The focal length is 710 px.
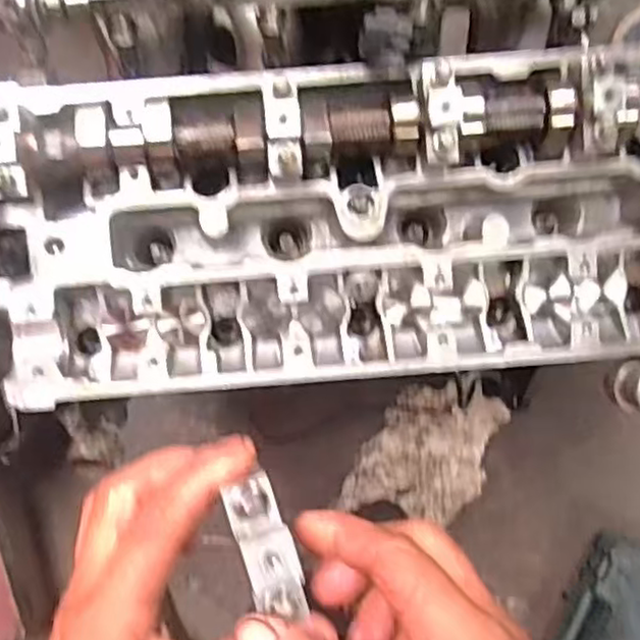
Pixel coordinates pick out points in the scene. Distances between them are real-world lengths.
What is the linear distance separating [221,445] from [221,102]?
234 mm

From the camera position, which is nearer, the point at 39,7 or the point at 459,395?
the point at 39,7

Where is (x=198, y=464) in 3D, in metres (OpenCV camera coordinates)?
(-0.046, 0.055, 0.264)

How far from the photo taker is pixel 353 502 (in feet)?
3.32

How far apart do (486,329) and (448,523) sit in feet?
2.06

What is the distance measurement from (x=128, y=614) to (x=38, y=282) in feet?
0.84

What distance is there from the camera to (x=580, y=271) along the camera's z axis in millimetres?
461

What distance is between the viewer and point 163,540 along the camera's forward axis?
0.25m

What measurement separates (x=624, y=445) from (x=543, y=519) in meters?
0.16

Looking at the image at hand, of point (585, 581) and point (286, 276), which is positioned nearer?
point (286, 276)

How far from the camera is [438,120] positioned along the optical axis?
1.345 ft

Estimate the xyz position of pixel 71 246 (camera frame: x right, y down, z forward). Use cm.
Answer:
(-15.7, -4.7, 43.9)

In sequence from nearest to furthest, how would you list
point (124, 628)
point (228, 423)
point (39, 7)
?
1. point (124, 628)
2. point (39, 7)
3. point (228, 423)

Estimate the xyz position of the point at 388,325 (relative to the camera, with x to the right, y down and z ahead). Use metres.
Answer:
(0.045, 0.004, 0.469)

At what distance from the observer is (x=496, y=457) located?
102.7cm

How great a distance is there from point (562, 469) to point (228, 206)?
777 mm

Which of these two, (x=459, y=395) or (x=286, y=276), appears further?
(x=459, y=395)

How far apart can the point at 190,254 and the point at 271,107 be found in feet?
0.40

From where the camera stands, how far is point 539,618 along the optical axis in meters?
1.02

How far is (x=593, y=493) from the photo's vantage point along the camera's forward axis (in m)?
1.04

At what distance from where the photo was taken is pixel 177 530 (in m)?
0.25

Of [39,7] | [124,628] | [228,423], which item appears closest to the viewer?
[124,628]

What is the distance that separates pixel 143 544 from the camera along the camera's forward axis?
9.91 inches
